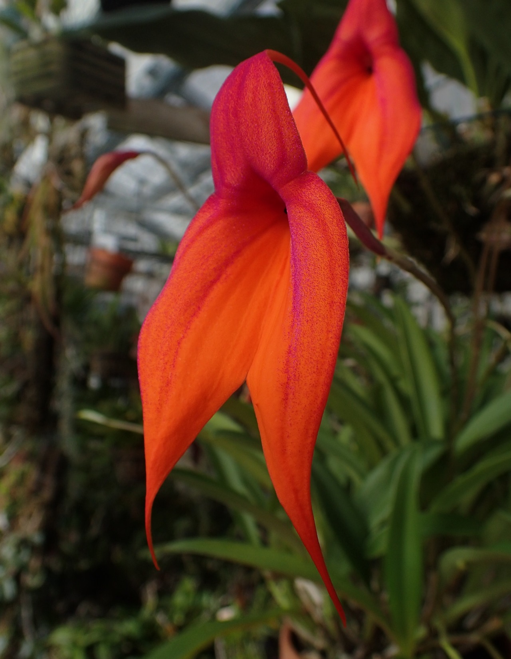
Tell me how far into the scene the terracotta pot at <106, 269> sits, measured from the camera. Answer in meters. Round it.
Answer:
around 0.80 m
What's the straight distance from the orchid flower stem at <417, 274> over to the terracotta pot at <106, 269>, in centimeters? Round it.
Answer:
around 66 cm
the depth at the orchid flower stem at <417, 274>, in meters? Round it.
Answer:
around 0.18 m
